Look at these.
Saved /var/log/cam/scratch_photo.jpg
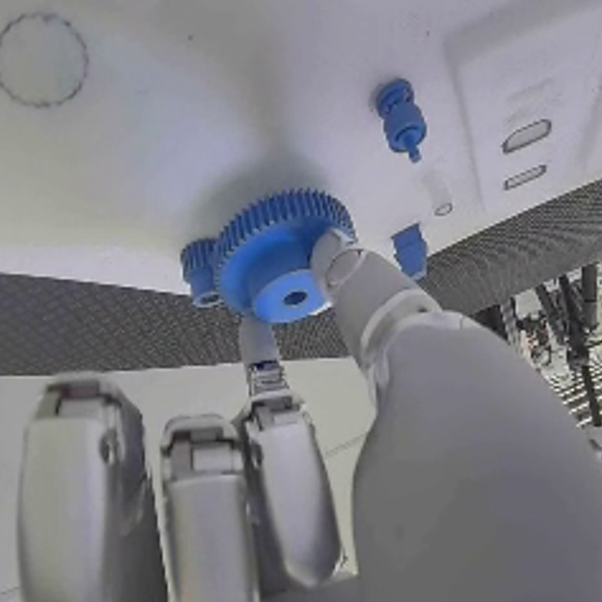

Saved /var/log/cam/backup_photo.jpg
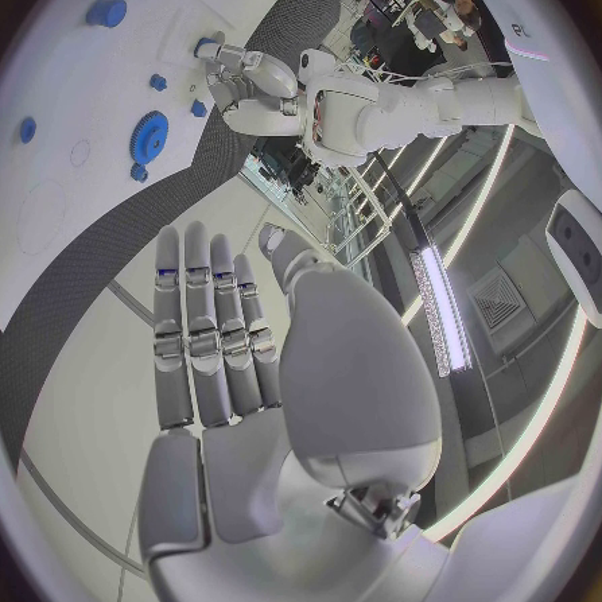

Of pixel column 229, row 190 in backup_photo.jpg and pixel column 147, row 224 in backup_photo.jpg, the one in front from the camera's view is pixel column 147, row 224 in backup_photo.jpg.
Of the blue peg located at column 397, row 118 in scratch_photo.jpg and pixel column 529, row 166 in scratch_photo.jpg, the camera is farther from pixel column 529, row 166 in scratch_photo.jpg.
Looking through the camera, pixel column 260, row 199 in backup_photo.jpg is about 1.32m away.
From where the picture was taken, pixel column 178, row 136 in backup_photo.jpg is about 0.21m away.
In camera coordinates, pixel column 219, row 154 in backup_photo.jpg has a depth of 0.40m.
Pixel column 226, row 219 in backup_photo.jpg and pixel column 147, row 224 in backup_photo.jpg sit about 0.98m from each other.
